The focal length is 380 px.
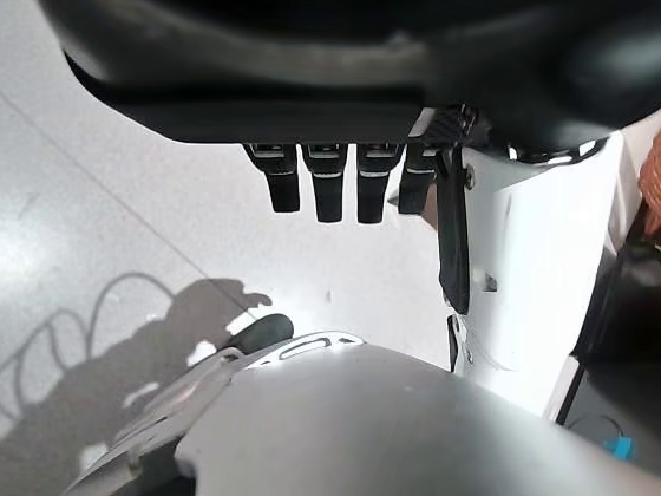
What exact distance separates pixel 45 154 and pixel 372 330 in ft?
1.71

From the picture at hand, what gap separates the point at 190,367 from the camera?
0.53 metres

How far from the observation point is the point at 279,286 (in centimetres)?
58.3

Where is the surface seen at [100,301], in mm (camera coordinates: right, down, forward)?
(-297, 70, 517)

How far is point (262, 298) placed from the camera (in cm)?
57.2

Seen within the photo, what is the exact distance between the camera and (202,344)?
53.8 cm

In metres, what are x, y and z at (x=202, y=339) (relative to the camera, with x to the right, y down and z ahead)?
(-0.175, 0.126, 0.539)

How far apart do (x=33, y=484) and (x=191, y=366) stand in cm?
20.9

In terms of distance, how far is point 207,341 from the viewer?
540mm

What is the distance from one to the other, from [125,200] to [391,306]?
425 mm

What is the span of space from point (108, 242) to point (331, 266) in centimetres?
31.2

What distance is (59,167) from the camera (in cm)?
53.5

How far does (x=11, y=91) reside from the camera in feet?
1.77

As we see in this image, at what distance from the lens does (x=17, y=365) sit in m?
0.48

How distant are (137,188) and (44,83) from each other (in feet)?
0.63

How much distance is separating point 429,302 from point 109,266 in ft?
1.58

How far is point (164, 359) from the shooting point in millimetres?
522

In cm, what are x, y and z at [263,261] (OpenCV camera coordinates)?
(-10.0, 2.1, 58.5)
